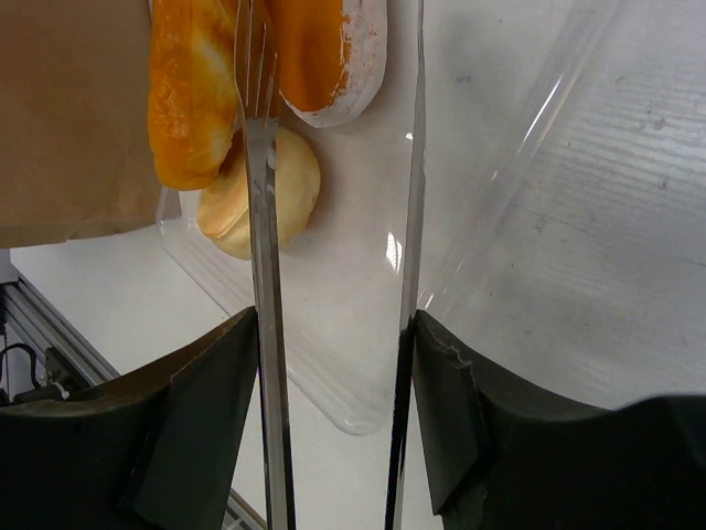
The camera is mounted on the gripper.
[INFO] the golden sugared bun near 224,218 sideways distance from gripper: 6.0 centimeters left
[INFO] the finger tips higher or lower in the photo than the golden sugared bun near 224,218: lower
